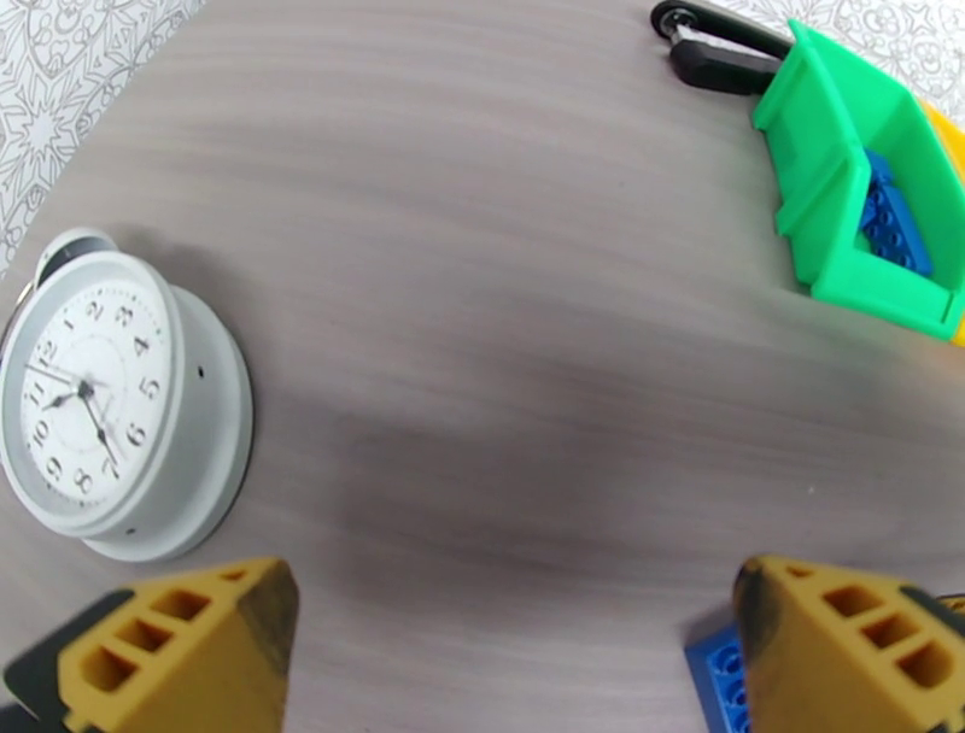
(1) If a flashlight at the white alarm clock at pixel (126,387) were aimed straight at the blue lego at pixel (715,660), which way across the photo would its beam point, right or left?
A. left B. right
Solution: B
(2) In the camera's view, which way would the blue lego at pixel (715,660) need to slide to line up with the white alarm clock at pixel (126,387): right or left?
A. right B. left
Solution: B
